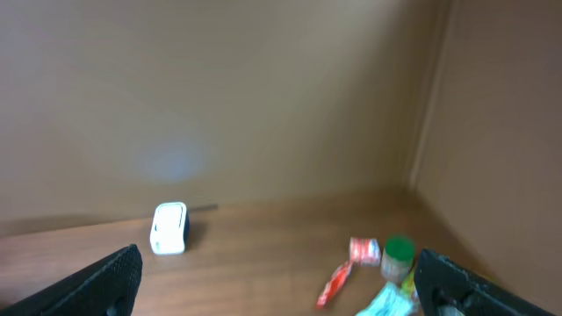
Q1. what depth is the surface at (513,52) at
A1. 0.598 metres.

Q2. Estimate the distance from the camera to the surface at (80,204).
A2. 0.863 metres.

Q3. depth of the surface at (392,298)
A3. 0.616 metres.

